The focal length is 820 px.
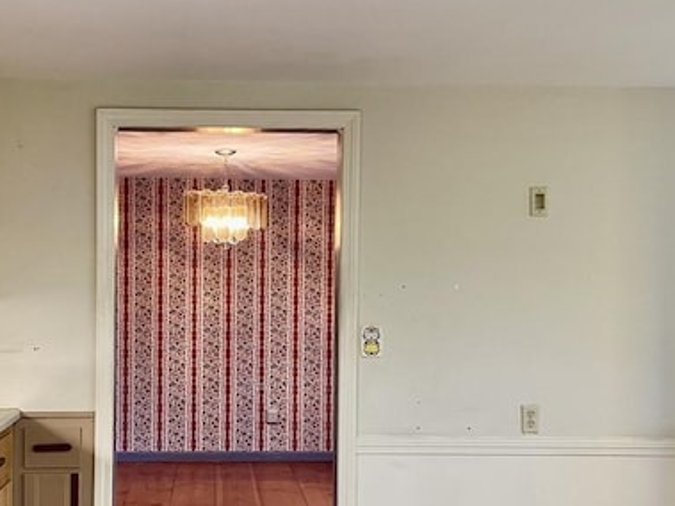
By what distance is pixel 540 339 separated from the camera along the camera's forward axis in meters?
3.28

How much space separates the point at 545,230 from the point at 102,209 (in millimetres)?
1718

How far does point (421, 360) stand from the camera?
3.22 m

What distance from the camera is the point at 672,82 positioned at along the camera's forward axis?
10.8 feet

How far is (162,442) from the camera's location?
20.0 feet

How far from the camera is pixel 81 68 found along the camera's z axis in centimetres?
292

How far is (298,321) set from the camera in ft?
20.6

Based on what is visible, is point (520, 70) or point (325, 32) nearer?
point (325, 32)

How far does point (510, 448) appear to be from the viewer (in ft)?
10.6

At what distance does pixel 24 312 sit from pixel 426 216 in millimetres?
1603

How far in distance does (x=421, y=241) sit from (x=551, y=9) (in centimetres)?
107

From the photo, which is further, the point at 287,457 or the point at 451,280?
the point at 287,457

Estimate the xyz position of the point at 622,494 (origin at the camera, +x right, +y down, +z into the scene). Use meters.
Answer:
(1.11, 0.95, 3.28)

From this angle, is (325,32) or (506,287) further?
(506,287)

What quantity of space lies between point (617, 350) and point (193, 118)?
1873 millimetres

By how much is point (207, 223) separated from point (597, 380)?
8.50 feet

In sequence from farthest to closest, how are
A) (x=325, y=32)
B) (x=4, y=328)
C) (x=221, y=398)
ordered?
1. (x=221, y=398)
2. (x=4, y=328)
3. (x=325, y=32)

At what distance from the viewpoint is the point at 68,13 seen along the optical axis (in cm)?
233

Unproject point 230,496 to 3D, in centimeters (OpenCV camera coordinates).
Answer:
(-69, 158, 519)

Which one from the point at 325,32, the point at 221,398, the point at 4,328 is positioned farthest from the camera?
the point at 221,398

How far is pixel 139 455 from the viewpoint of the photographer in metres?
6.06

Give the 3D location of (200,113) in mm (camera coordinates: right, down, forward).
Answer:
(-526, -533, 3138)

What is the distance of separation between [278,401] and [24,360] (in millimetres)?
3366
